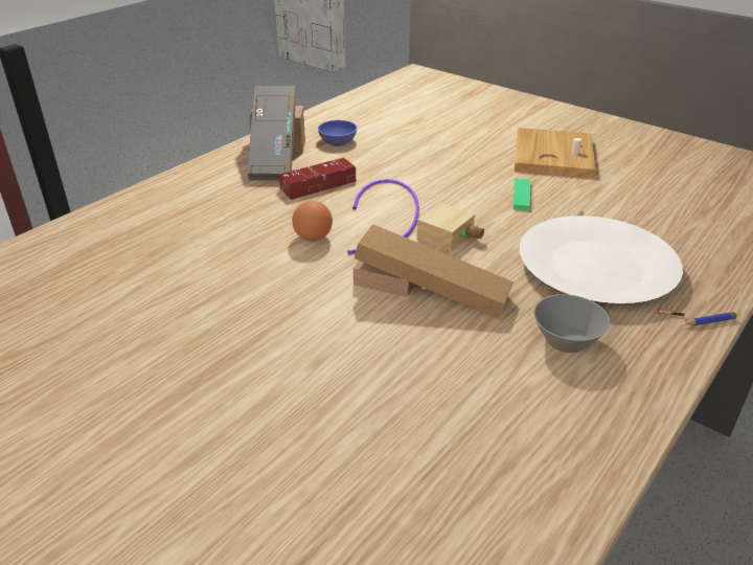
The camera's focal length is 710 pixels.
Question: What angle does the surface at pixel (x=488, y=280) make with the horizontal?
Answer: approx. 13°

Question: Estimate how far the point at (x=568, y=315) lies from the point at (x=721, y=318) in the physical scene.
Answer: approx. 21.7 centimetres

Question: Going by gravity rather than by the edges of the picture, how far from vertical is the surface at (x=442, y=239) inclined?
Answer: approx. 0°

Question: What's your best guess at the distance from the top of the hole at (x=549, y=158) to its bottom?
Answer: approx. 0.5 centimetres

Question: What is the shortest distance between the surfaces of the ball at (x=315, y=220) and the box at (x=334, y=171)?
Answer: approx. 10.7 centimetres

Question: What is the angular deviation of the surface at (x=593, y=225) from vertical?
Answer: approx. 69°

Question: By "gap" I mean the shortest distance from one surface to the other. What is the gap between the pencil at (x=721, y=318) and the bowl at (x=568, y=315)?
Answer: approx. 12.3 centimetres

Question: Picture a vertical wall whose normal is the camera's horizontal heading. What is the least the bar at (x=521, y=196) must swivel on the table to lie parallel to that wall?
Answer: approx. 80°

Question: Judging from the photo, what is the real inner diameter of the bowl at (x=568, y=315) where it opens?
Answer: approx. 9.6 centimetres

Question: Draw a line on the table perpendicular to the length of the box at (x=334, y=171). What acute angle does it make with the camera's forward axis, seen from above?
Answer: approx. 31°

